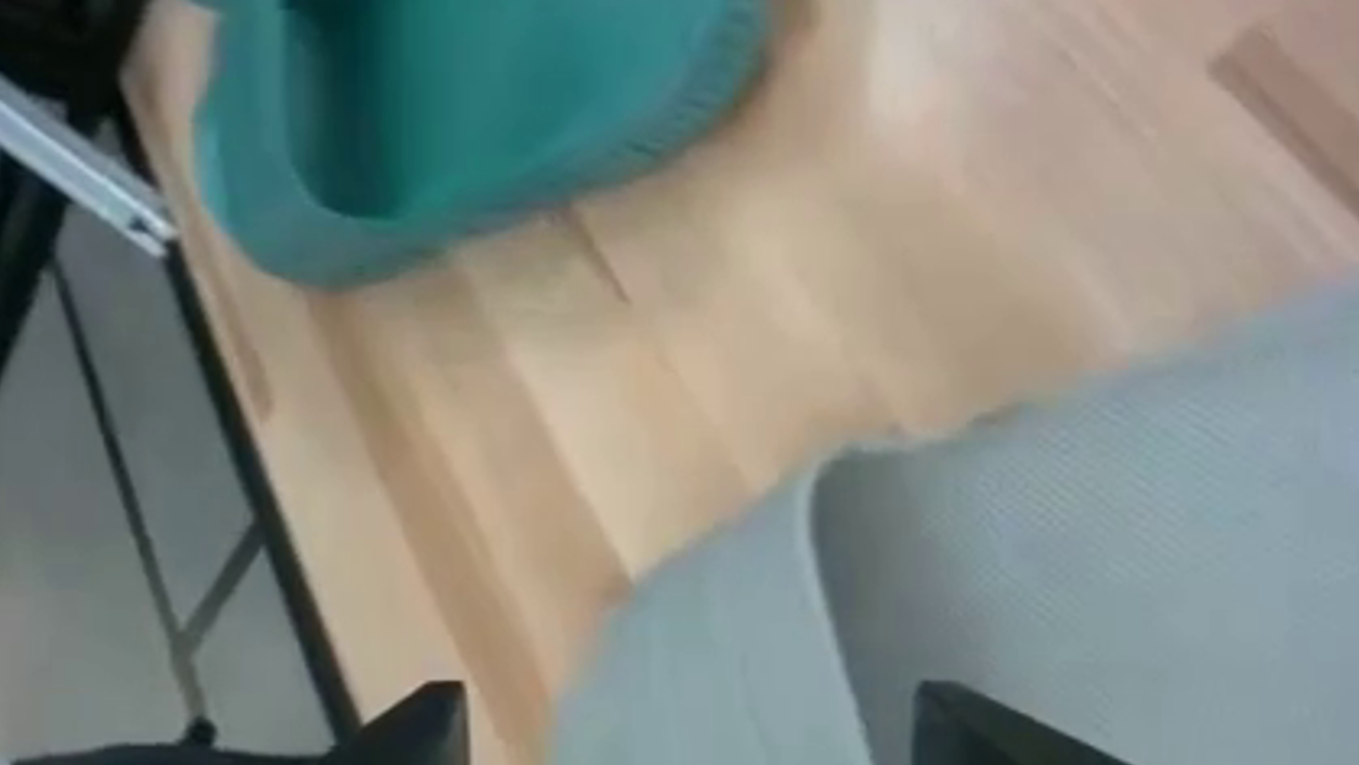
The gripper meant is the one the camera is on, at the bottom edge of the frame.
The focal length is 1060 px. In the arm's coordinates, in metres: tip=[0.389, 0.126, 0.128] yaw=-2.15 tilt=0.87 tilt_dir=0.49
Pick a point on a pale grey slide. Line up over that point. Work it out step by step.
Pale grey slide: at (1282, 562)
Where the gripper would land: (1131, 651)
Offset right in the picture: about 0.024 m
Offset up in the picture: about 0.016 m
Picture right, in the arm's axes = (cos(yaw), sin(yaw)) = (cos(-2.15), sin(-2.15)) = (-0.547, -0.837)
Picture up, in the arm's axes = (-sin(yaw), cos(yaw)) = (0.837, -0.547)
Move = offset right * picture right + offset up * picture up = 0.024 * (-0.547, -0.837) + 0.016 * (0.837, -0.547) = (0.000, -0.029) m
Target = tip + move = (0.389, 0.126) + (0.000, -0.029) = (0.389, 0.097) m
Distance to move = sqrt(0.000^2 + (-0.029)^2) = 0.029 m
Lined up before moving (within 0.02 m)? 0.029 >= 0.02, so no
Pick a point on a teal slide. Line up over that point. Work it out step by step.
Teal slide: at (432, 95)
Where the gripper would land: (1131, 651)
Offset right in the picture: about -0.196 m
Offset up in the picture: about 0.157 m
Picture right, in the arm's axes = (cos(yaw), sin(yaw)) = (cos(-2.15), sin(-2.15)) = (-0.547, -0.837)
Picture up, in the arm's axes = (-sin(yaw), cos(yaw)) = (0.837, -0.547)
Move = offset right * picture right + offset up * picture up = -0.196 * (-0.547, -0.837) + 0.157 * (0.837, -0.547) = (0.239, 0.078) m
Target = tip + move = (0.389, 0.126) + (0.239, 0.078) = (0.628, 0.204) m
Distance to move = sqrt(0.239^2 + 0.078^2) = 0.251 m
Lined up before moving (within 0.02 m)? 0.251 >= 0.02, so no
